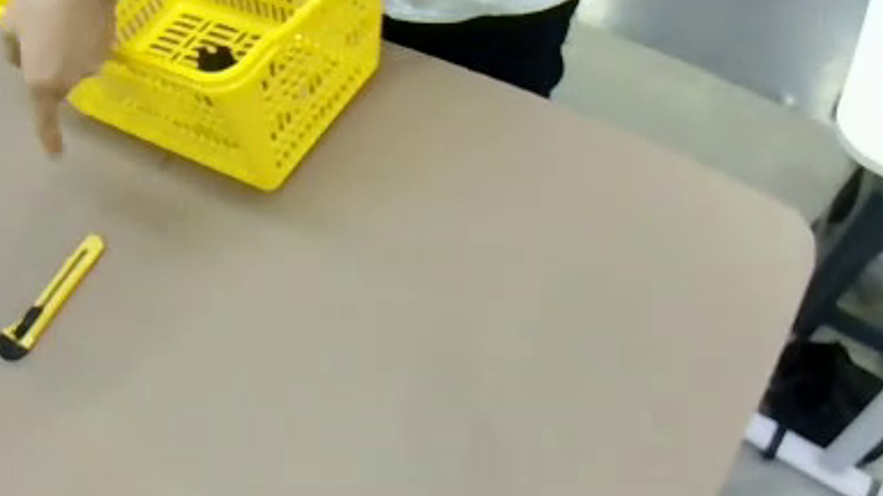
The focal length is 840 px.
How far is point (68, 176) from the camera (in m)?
0.83
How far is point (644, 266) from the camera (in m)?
0.67
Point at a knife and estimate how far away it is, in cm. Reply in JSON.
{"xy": [49, 298], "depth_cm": 74.9}
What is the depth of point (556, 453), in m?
0.61
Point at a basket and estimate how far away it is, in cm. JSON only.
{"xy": [277, 86], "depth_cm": 64.6}
